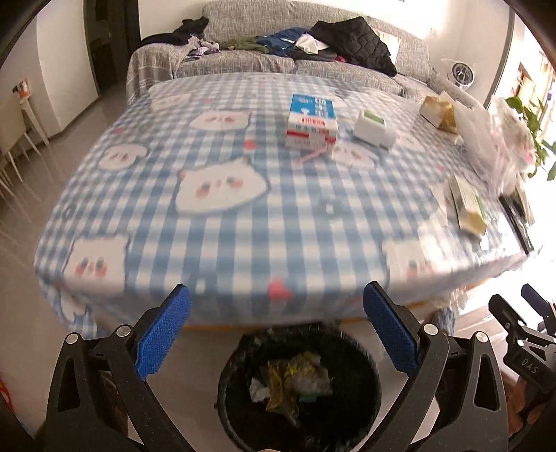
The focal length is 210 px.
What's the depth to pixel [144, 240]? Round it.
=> Somewhere near 18cm.
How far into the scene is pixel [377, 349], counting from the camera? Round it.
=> Maybe 52cm.
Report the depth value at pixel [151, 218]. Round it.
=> Estimated at 19cm.
